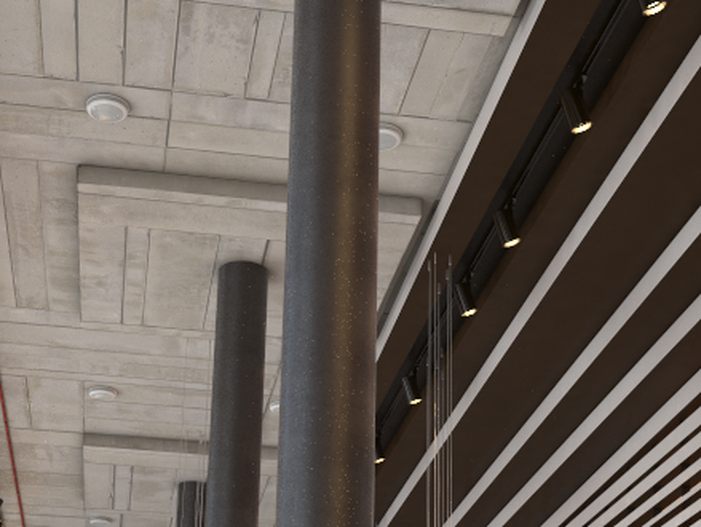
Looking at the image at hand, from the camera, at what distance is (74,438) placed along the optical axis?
567 inches

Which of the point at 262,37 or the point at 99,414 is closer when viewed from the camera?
the point at 262,37

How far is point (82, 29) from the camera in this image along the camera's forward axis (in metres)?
8.24

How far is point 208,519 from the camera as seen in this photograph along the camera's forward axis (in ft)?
31.6

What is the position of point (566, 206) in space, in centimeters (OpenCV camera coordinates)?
(143, -36, 956)

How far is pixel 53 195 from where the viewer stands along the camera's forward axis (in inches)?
390

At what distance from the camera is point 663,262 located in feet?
31.7

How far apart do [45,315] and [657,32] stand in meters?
5.89

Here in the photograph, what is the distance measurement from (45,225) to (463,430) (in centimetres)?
453

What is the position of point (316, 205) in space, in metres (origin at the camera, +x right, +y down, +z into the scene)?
(-0.13, -0.22, 5.70)

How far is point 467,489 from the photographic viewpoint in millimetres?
14490

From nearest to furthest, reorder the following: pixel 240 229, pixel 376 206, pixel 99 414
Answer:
1. pixel 376 206
2. pixel 240 229
3. pixel 99 414

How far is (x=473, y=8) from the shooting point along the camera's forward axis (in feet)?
25.6

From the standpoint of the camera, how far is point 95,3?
26.3ft

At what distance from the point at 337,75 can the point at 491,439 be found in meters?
7.68

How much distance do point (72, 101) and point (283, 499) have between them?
14.3 ft

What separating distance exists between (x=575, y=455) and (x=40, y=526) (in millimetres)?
7891

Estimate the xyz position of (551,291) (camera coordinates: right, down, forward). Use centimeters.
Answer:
(145, 21, 1029)

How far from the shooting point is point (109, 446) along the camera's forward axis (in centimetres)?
1423

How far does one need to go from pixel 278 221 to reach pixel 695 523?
3.73 meters

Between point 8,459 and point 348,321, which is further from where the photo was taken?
point 8,459

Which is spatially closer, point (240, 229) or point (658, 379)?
point (240, 229)

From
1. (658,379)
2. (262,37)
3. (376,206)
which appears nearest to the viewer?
(376,206)
